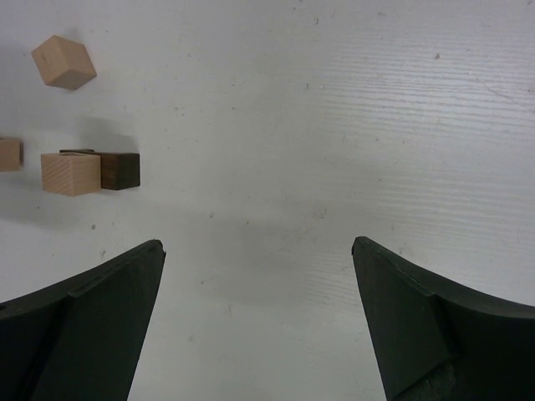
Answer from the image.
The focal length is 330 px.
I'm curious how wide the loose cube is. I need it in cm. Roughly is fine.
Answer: The physical width of the loose cube comes out to 4 centimetres.
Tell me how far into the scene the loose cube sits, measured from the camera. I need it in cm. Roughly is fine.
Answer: The distance between the lens and the loose cube is 26 centimetres.
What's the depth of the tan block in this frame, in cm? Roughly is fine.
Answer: From where the picture was taken, the tan block is about 24 centimetres away.
